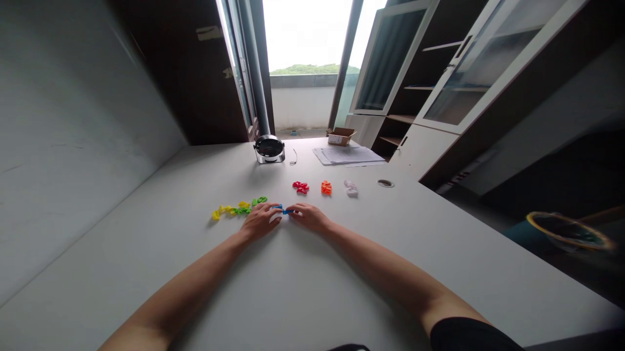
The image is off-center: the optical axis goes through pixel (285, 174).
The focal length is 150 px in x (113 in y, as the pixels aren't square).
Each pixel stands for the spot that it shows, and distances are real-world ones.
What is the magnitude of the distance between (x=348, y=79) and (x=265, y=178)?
2.013 metres

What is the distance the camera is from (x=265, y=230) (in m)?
0.431

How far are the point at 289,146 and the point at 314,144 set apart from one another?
18.0cm

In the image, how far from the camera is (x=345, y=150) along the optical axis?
92.9 centimetres

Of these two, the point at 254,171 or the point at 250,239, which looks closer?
the point at 250,239

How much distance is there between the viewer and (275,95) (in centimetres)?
256.2

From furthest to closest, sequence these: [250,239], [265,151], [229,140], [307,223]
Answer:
[229,140], [265,151], [307,223], [250,239]

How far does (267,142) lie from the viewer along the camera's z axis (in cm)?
75.0

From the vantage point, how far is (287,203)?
55.8cm

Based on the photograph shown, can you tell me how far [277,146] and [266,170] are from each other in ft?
0.561

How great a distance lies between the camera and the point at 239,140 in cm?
111.2

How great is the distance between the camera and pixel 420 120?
1.369 meters

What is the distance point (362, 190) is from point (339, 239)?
0.310 metres

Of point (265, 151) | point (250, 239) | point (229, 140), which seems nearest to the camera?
point (250, 239)

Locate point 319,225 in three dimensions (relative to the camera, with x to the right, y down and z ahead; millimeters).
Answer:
(92, 186, 415)

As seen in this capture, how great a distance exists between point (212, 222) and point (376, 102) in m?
2.286

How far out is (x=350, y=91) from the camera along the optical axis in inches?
71.30

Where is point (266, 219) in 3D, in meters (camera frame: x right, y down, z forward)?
(-0.055, 0.170, 0.436)

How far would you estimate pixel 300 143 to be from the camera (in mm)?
1049

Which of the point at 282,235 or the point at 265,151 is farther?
the point at 265,151

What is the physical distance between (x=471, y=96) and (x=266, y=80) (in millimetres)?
2304

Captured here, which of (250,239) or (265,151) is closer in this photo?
(250,239)

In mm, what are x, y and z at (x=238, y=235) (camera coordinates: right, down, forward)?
(-124, 213, 398)
